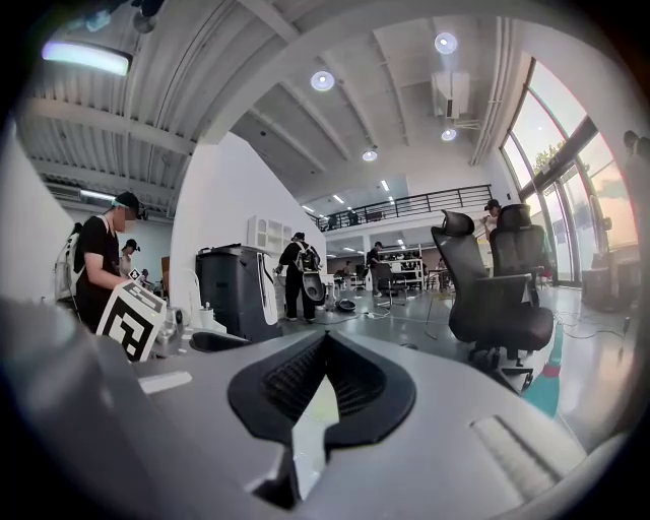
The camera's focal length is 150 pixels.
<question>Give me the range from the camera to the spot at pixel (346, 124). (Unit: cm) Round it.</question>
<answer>457</answer>
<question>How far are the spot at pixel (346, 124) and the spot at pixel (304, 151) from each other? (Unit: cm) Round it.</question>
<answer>197</answer>
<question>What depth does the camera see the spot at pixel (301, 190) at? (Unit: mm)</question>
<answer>7586</answer>
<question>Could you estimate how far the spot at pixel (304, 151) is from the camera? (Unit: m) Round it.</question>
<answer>5.46</answer>
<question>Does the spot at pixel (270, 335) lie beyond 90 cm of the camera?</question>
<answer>Yes.</answer>
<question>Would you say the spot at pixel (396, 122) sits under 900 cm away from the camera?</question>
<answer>Yes.</answer>
